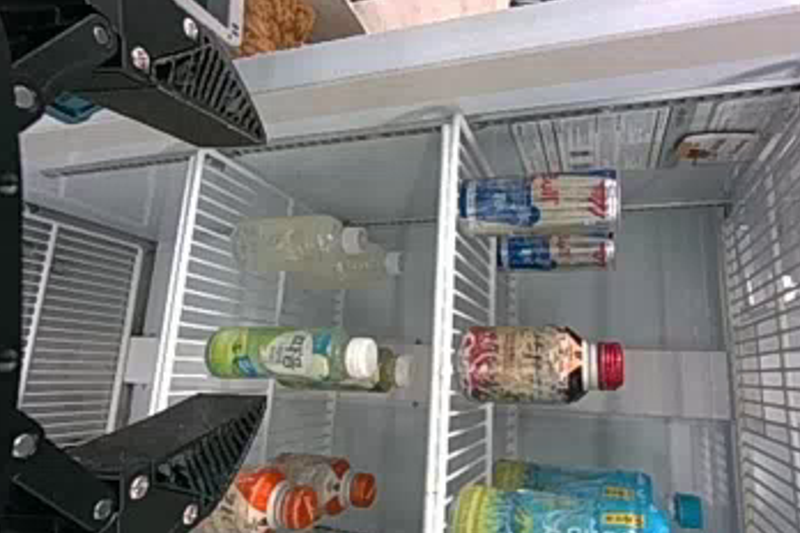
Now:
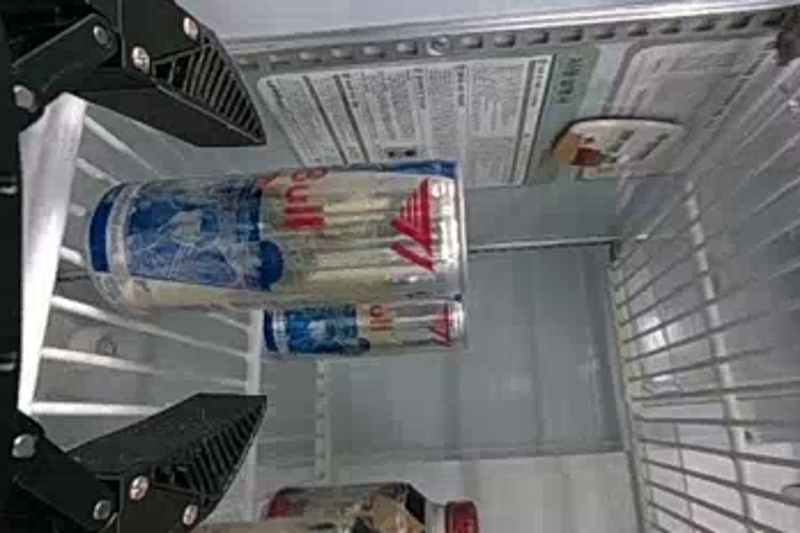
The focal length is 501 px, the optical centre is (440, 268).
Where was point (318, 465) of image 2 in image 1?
hidden
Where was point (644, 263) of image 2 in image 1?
[744, 220]
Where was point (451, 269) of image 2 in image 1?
[612, 219]
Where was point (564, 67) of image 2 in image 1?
[678, 111]
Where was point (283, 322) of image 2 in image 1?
[506, 250]
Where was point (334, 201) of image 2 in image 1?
[563, 189]
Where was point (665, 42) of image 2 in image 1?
[736, 99]
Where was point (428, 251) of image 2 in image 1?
[603, 210]
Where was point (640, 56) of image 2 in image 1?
[722, 105]
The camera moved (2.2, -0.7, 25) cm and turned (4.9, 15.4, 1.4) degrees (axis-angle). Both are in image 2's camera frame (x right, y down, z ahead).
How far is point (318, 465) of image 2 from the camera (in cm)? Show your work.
In image 1: hidden, so can't triangulate
Estimated depth ≈ 43.7 cm
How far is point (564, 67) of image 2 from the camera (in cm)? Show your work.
In image 1: (678, 111)
Lens distortion: small
Corrected for the turn = (678, 111) rotated by (-4.9, -15.4, -1.4) degrees = (522, 164)
Disparity in y = 164 − 67 = 97 px
Pixels from centre = 164 − 268 = -104 px
Depth = (focal length × move down − pixels from centre × move ahead) ÷ disparity = (501 × (-0.7) − (-104) × 25) ÷ 97 = (-350.7 − (-2600)) ÷ 97 = 2249.3 ÷ 97 = 23.2 cm
